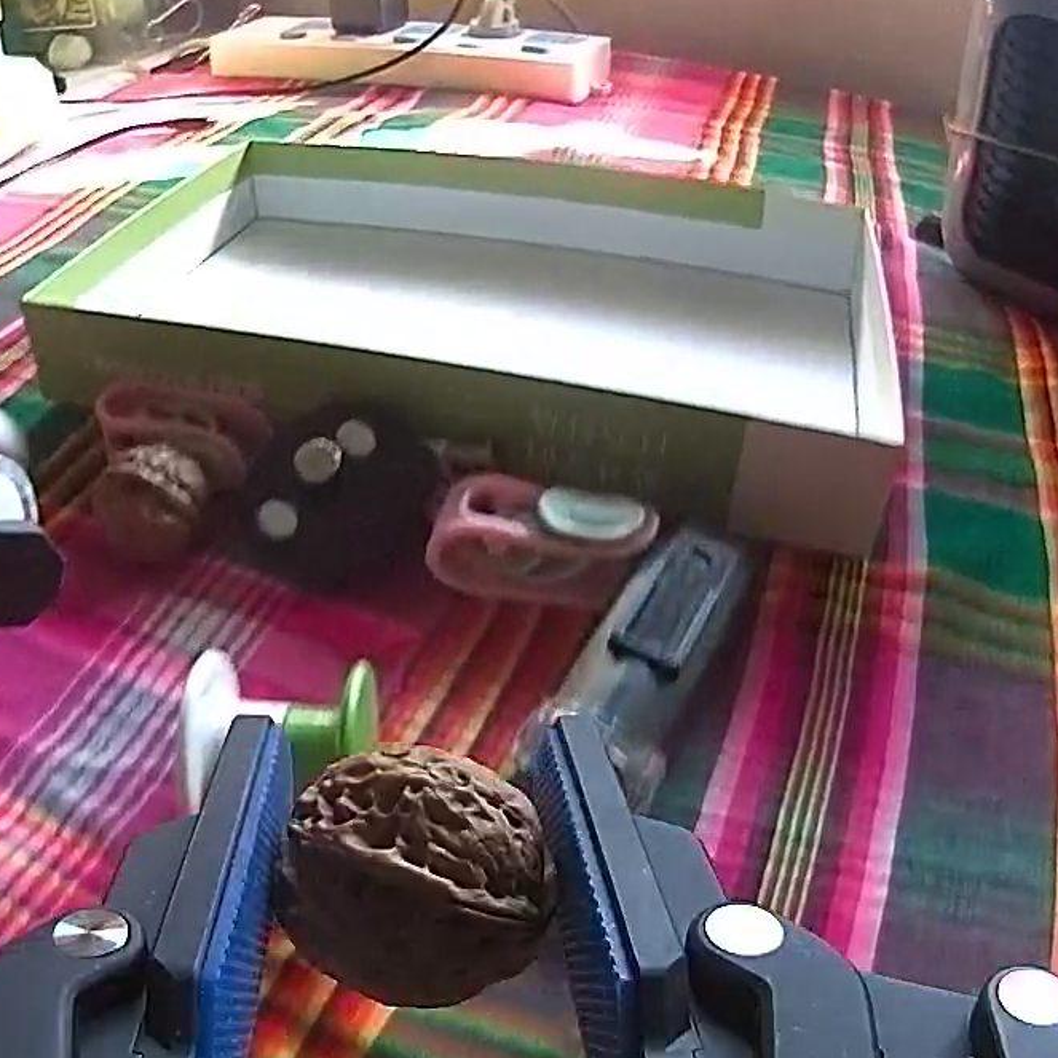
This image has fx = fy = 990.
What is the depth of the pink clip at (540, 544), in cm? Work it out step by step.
True span ≈ 2.6 cm
Opposite edges: (529, 601), (552, 489)
Apparent span = sqrt((552 - 529)^2 + (601 - 489)^2) = 114 px
Depth = focal length * true span / apparent span = 990 * 2.6 / 114 = 22.6 cm
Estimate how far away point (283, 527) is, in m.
0.225
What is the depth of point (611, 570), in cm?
20.8
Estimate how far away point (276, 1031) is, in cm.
14.2
